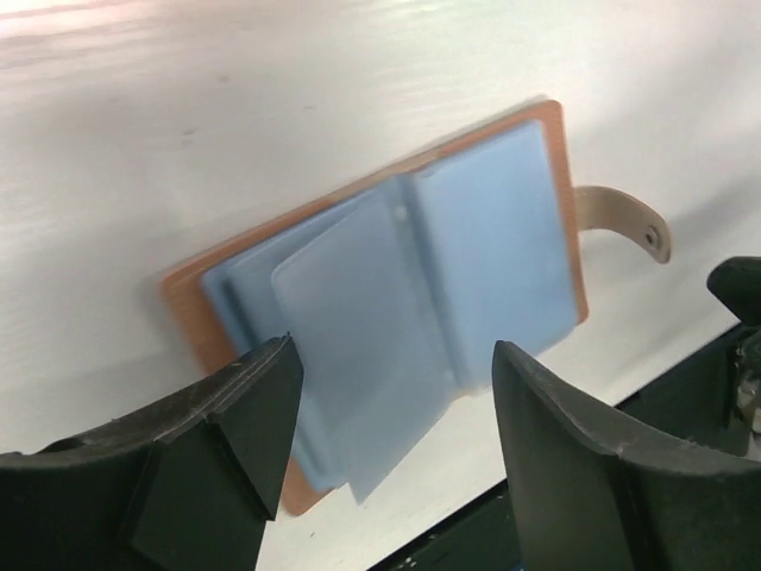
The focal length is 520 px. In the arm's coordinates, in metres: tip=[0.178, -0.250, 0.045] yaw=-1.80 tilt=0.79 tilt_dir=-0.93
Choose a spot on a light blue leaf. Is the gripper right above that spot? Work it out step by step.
Light blue leaf: pixel (364, 345)
Going straight down, the gripper lands at: (344, 313)
Gap right in the picture ≈ 0.007 m
Gap up in the picture ≈ -0.014 m
Picture right, in the arm's axes = (cos(yaw), sin(yaw)) = (cos(-1.80), sin(-1.80)) = (-0.227, -0.974)
Picture up, in the arm's axes = (-sin(yaw), cos(yaw)) = (0.974, -0.227)
Move = gap right * picture right + gap up * picture up = 0.007 * (-0.227, -0.974) + (-0.014) * (0.974, -0.227) = (-0.015, -0.004) m
Target = tip + move = (0.178, -0.250) + (-0.015, -0.004) = (0.163, -0.254) m
Distance to move = sqrt((-0.015)^2 + (-0.004)^2) = 0.016 m
Lined up (within 0.02 m)? 0.016 < 0.02, so yes
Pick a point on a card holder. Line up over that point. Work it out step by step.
Card holder: pixel (435, 262)
Going straight down, the gripper lands at: (344, 313)
Gap right in the picture ≈ 0.037 m
Gap up in the picture ≈ 0.013 m
Picture right, in the arm's axes = (cos(yaw), sin(yaw)) = (cos(-1.80), sin(-1.80)) = (-0.227, -0.974)
Picture up, in the arm's axes = (-sin(yaw), cos(yaw)) = (0.974, -0.227)
Move = gap right * picture right + gap up * picture up = 0.037 * (-0.227, -0.974) + 0.013 * (0.974, -0.227) = (0.004, -0.039) m
Target = tip + move = (0.178, -0.250) + (0.004, -0.039) = (0.182, -0.289) m
Distance to move = sqrt(0.004^2 + (-0.039)^2) = 0.039 m
Already lined up (within 0.02 m)? 0.039 >= 0.02, so no
